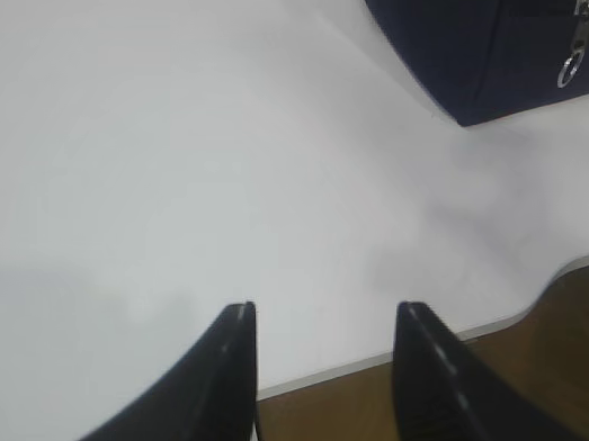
Operator: Order the bag at x=506, y=24 and the spot at pixel x=214, y=214 by distance to the camera: which is closest?
Robot: Checking the bag at x=506, y=24 against the spot at pixel x=214, y=214, the one with less depth is the bag at x=506, y=24.
Operator: Out of the spot at pixel x=457, y=147 and the spot at pixel x=85, y=403, which one is the farther away?
Robot: In this photo, of the spot at pixel x=457, y=147 and the spot at pixel x=85, y=403, the more distant one is the spot at pixel x=457, y=147.
Operator: Compare the spot at pixel x=359, y=376 with the spot at pixel x=161, y=172: which one is closer to the camera?
Robot: In the comparison between the spot at pixel x=359, y=376 and the spot at pixel x=161, y=172, the closer to the camera is the spot at pixel x=359, y=376.
Operator: I want to know how far the spot at pixel x=421, y=384 is from the camera.
Robot: The camera sees the spot at pixel x=421, y=384 at a depth of 0.095 m.
Operator: Are the camera and the spot at pixel x=465, y=437 separated by more than 0.09 m? Answer yes or no.
Robot: No
Operator: Quick check: how far is the spot at pixel x=457, y=147 from the bag at x=506, y=24?
Robot: The segment joining the spot at pixel x=457, y=147 and the bag at x=506, y=24 has a length of 0.102 m.
